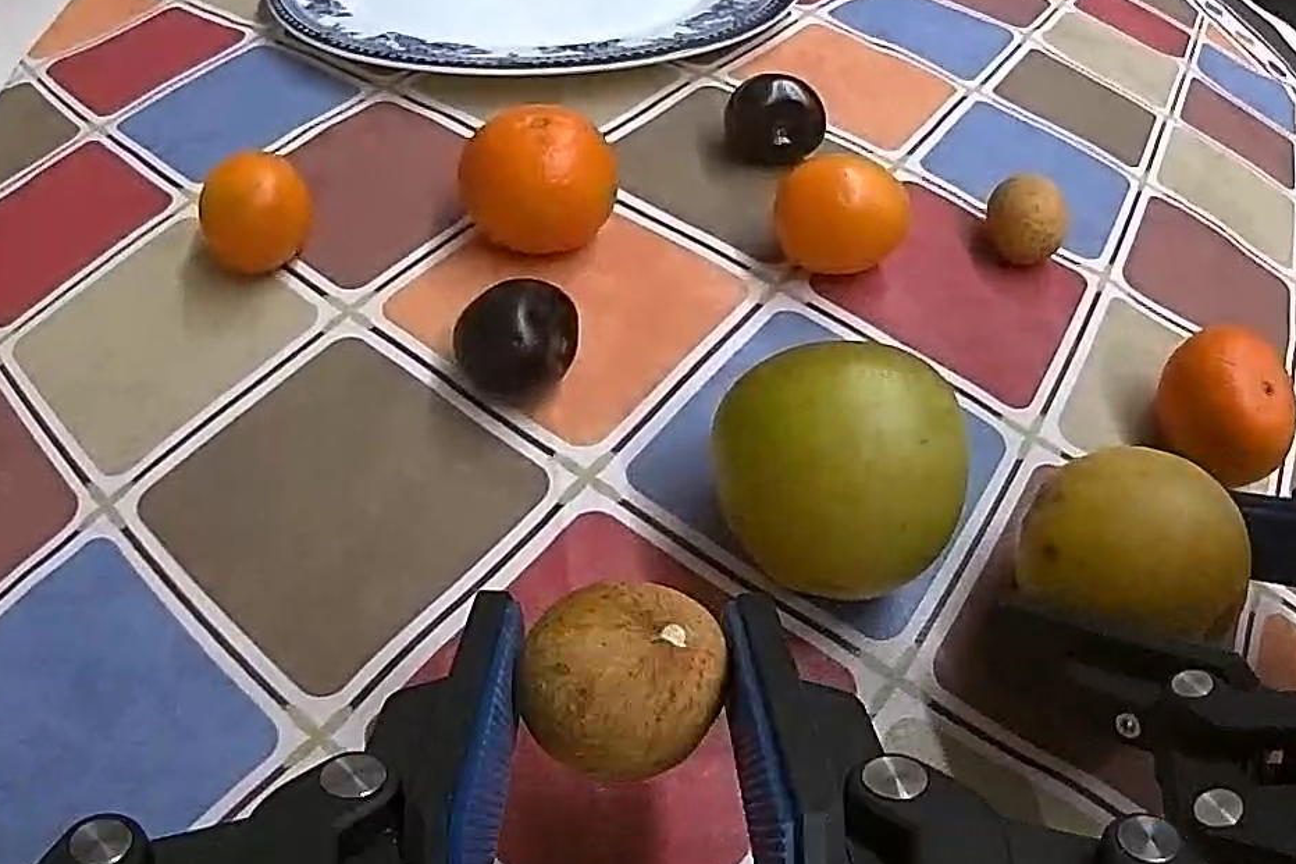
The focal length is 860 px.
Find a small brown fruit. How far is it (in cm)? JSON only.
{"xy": [620, 679], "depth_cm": 9.9}
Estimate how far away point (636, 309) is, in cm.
21.0
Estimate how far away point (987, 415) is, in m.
0.196
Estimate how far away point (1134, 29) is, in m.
0.368
